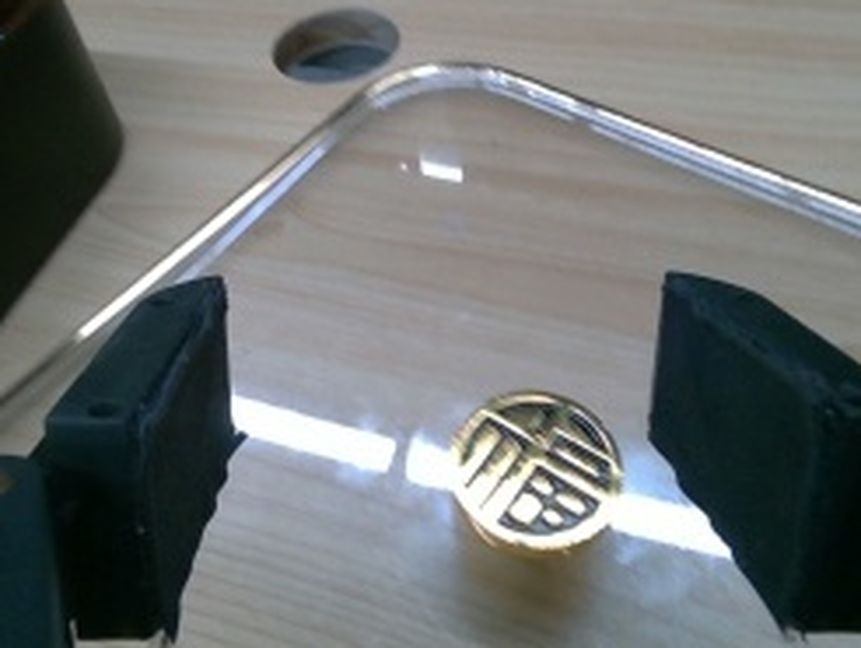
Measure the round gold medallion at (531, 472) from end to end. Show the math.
True span ≈ 3.3 cm
Endpoints: (460, 472), (621, 472)
Span in the image = 621 - 460 = 161 px
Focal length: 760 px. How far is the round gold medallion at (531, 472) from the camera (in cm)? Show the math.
Depth = focal length * true span / span in the image = 760 * 3.3 / 161 = 15.6 cm
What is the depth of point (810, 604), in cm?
7.3
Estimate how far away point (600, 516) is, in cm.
15.1
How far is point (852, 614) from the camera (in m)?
0.073
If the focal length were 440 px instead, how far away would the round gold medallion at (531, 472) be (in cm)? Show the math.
Depth = focal length * true span / span in the image = 440 * 3.3 / 161 = 9.0 cm
